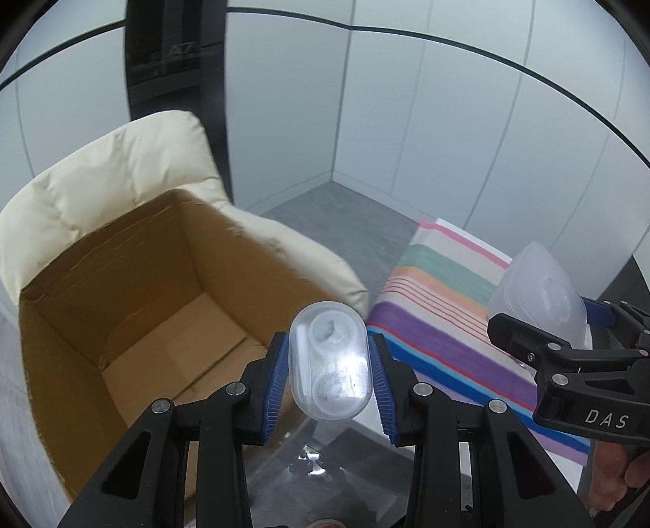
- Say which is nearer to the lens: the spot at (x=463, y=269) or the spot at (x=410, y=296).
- the spot at (x=410, y=296)
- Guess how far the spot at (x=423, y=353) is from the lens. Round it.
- around 0.35 m
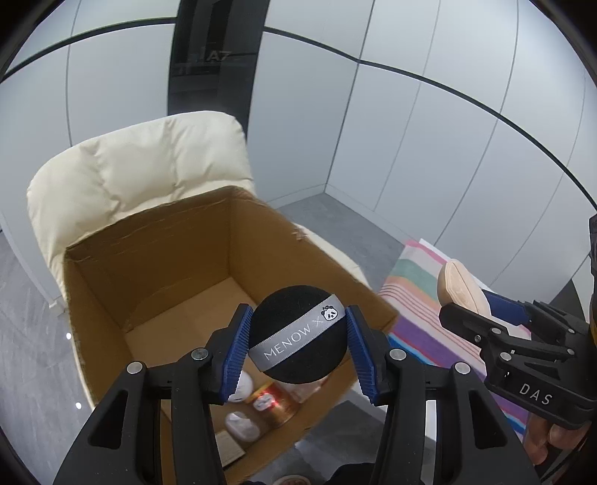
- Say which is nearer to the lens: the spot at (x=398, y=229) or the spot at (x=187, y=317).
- the spot at (x=187, y=317)
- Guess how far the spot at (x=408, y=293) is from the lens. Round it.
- around 0.48 m
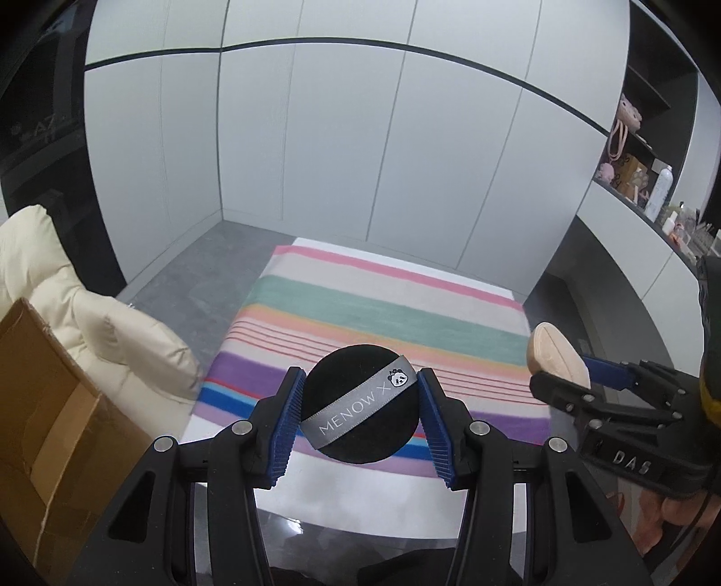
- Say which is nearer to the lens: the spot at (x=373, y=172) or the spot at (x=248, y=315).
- the spot at (x=248, y=315)
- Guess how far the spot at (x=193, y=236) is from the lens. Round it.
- around 1.28 m
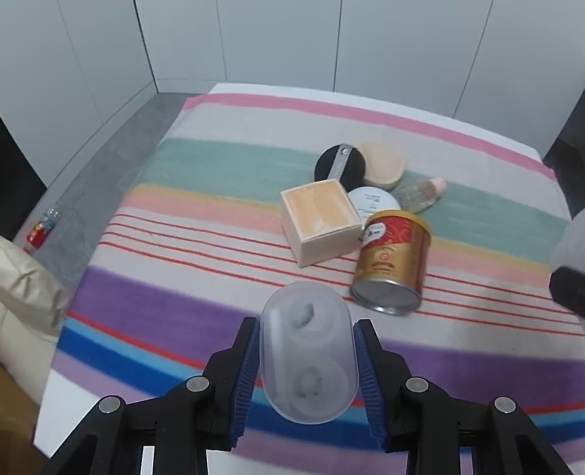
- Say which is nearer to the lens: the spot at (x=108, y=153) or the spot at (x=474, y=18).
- the spot at (x=474, y=18)
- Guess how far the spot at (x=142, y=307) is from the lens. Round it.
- around 0.23 m
